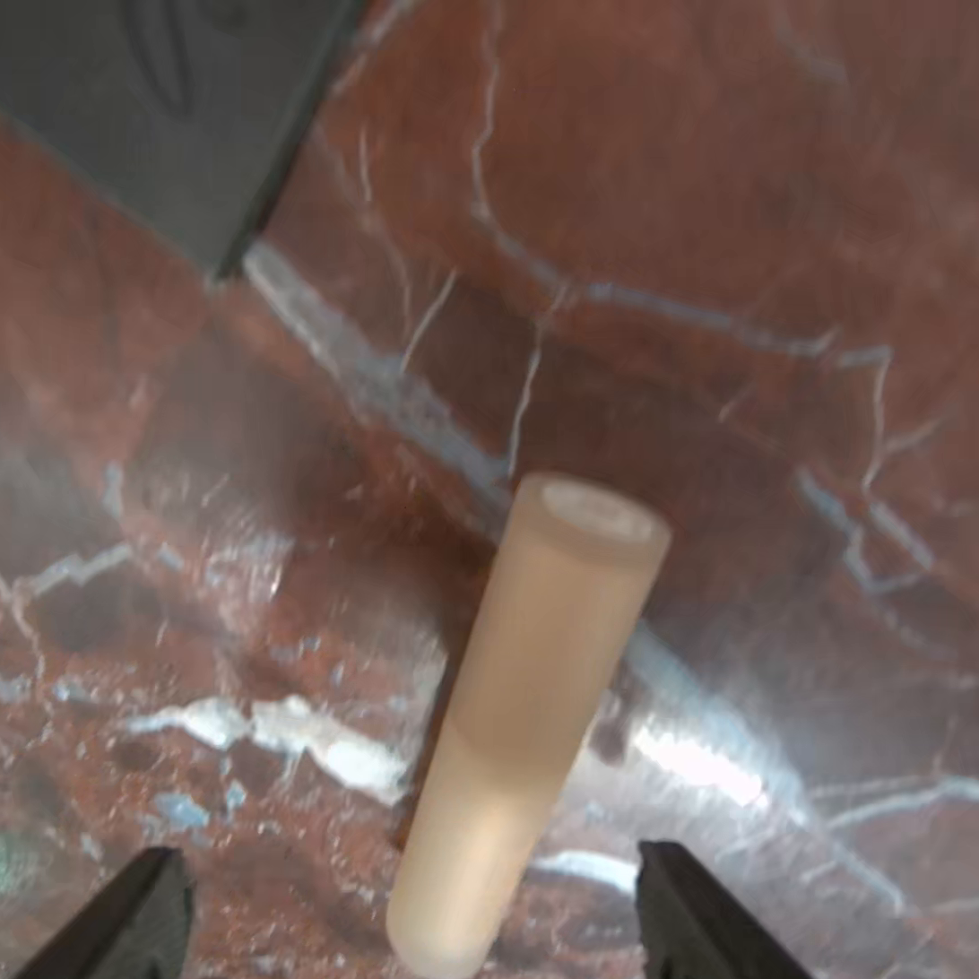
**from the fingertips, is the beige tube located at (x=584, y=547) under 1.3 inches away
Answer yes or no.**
No

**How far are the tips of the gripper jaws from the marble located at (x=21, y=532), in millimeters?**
85 millimeters

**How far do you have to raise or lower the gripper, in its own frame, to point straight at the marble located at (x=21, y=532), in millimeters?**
41 millimeters up

